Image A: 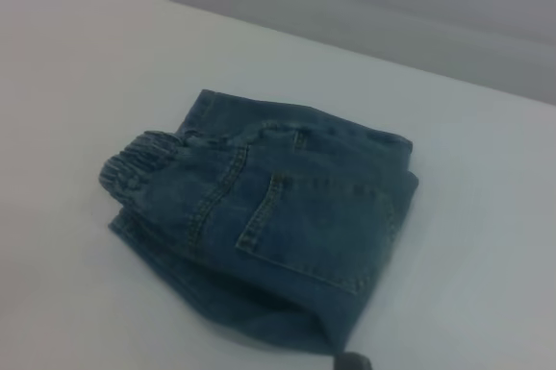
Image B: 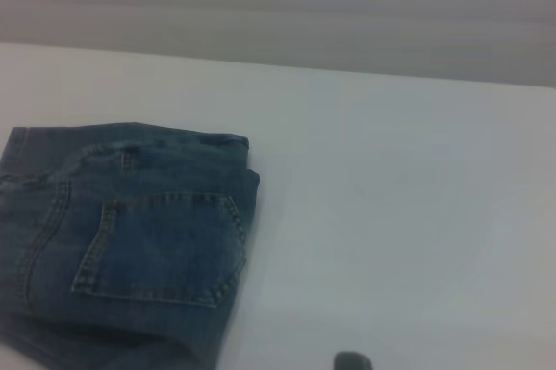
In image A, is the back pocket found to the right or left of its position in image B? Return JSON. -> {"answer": "right"}
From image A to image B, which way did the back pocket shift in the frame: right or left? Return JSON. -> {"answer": "left"}
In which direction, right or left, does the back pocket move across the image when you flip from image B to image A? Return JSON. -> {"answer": "right"}
